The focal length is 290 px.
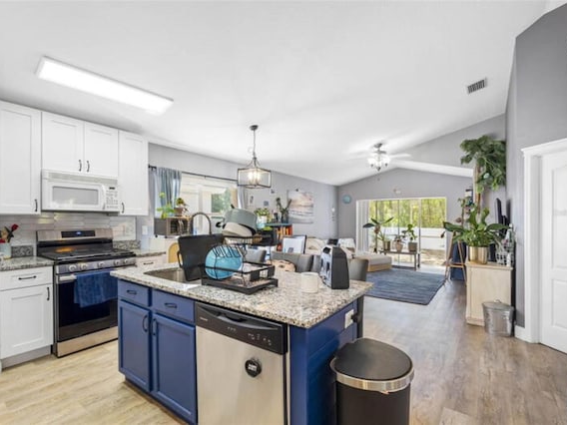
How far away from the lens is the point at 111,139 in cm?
351

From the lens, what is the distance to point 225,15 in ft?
7.02

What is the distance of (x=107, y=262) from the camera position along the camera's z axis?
308 centimetres

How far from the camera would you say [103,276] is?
2970 millimetres

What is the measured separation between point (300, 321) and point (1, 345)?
2.88 metres

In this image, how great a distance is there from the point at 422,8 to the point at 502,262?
10.5 ft

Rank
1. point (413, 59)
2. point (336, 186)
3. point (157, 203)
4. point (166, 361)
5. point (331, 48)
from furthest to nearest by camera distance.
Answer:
point (336, 186)
point (157, 203)
point (413, 59)
point (331, 48)
point (166, 361)

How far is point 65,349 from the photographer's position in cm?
278

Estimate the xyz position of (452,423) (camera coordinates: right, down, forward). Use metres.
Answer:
(1.10, 1.38, 1.98)

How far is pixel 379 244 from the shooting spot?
9.35m

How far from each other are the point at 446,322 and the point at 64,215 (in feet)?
16.0

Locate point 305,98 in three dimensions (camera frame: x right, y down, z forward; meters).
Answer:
(0.27, -1.40, 3.65)

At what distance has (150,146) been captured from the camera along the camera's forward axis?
4398 millimetres

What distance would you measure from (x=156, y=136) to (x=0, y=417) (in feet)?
11.0

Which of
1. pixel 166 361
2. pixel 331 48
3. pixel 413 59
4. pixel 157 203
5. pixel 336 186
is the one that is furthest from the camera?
pixel 336 186

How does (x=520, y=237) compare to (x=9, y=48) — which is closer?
(x=9, y=48)

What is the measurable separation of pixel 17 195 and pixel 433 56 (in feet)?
15.0

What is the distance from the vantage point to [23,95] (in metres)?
2.75

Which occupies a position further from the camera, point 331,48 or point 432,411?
point 331,48

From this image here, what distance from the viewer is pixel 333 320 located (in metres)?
1.63

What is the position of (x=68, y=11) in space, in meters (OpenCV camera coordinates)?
(-1.41, -1.32, 1.87)

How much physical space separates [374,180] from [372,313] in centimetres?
609

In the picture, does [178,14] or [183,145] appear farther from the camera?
[183,145]
